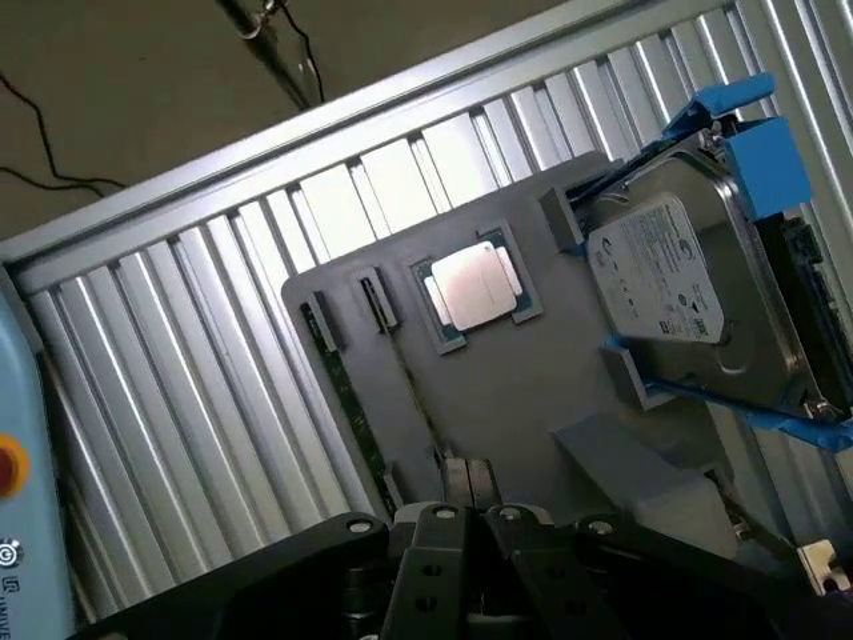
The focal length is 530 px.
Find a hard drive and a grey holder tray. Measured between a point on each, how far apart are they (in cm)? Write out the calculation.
Hard drive: at (679, 286), depth ≈ 20.8 cm
Grey holder tray: at (533, 388), depth ≈ 30.9 cm
Offset across the image ≈ 6.5 cm
Depth offset = 30.9 − 20.8 = 10.1 cm
Straight-line distance = √(offset across the image² + depth offset²) = √(6.5² + 10.1²) = 12.0 cm
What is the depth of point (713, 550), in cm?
17.1
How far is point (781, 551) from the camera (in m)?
0.204
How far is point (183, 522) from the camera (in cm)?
32.6
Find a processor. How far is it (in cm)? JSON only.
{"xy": [477, 286], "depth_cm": 29.4}
